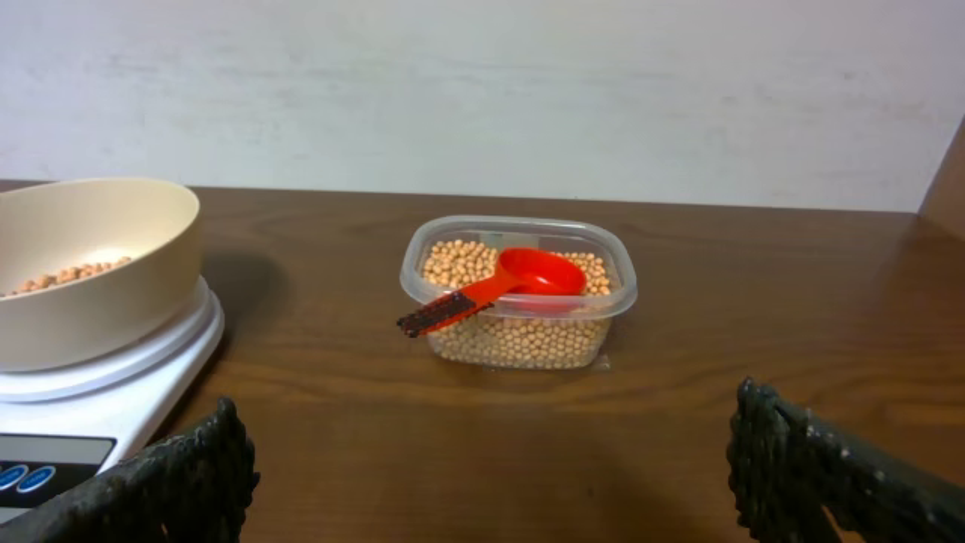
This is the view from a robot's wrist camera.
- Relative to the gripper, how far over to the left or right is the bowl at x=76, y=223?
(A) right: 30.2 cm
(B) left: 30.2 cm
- (B) left: 30.2 cm
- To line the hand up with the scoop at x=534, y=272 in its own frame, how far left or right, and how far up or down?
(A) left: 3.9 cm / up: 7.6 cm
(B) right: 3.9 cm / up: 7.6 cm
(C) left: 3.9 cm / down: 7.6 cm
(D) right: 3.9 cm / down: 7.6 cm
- (D) right: 3.9 cm / down: 7.6 cm
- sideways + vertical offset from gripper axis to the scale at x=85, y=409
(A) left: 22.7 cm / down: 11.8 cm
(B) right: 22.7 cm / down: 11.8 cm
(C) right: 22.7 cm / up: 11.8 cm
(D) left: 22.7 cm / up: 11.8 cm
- (A) left: 22.7 cm / down: 11.8 cm
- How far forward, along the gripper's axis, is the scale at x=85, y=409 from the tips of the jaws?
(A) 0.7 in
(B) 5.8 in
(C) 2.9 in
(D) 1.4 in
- (B) 5.8 in
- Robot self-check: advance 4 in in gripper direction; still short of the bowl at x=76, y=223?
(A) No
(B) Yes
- (B) Yes
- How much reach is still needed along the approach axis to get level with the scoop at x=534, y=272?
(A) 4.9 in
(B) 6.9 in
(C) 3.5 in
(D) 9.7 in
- (D) 9.7 in
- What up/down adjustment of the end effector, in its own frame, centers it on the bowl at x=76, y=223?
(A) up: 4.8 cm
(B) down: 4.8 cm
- (B) down: 4.8 cm
